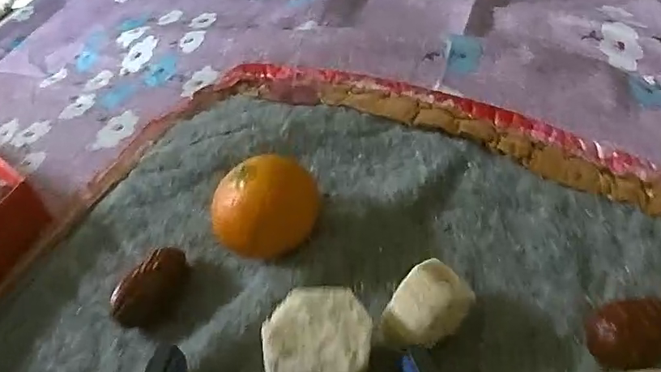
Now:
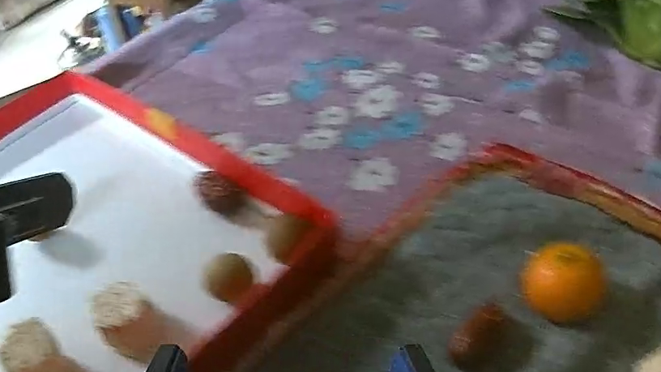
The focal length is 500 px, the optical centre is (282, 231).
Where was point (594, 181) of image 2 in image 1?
[353, 78]
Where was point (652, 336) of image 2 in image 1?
[411, 263]
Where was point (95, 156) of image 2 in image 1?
out of view
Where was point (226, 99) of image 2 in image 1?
[18, 89]
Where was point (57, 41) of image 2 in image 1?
out of view
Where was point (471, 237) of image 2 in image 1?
[180, 173]
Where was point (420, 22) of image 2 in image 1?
out of view
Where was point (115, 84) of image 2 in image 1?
out of view
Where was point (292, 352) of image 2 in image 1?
out of view
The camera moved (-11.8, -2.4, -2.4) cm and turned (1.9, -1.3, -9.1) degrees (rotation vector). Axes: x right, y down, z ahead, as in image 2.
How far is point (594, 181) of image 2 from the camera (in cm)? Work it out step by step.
Same point in image 1: (353, 78)
Lens distortion: too large to triangulate
Depth ≈ 22.1 cm
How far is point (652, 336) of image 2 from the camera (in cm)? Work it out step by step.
Same point in image 1: (411, 263)
Lens distortion: too large to triangulate
Depth ≈ 16.9 cm
